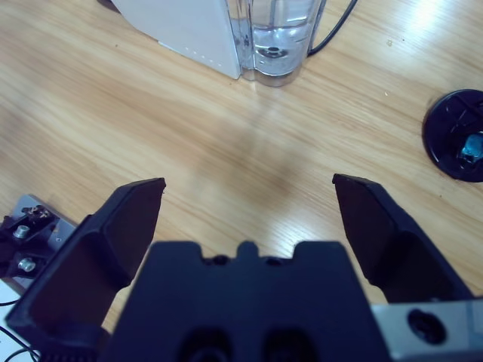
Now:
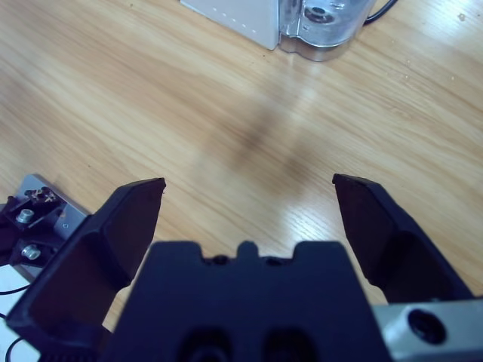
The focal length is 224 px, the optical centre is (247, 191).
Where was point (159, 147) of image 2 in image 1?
[144, 164]
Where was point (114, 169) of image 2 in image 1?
[103, 185]
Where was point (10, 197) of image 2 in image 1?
[6, 217]
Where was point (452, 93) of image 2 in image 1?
[385, 105]
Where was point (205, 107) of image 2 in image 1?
[183, 128]
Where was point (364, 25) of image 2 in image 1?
[309, 56]
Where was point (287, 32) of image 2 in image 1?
[246, 65]
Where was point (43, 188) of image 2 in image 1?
[38, 206]
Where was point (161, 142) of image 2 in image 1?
[146, 160]
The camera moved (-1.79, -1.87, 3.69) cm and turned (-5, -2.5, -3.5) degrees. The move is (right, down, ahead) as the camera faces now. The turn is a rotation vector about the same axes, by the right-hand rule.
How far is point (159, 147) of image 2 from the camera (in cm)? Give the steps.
In image 1: (144, 164)
Lens distortion: small
Corrected for the turn = (144, 164) rotated by (5, 2.5, 3.5) degrees = (157, 139)
Parallax in y = 139 − 147 = -8 px, too small to triangulate
Depth by eye ≈ 26.0 cm
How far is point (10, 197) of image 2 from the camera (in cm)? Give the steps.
In image 1: (6, 217)
Lens distortion: too large to triangulate
Depth by eye ≈ 27.2 cm
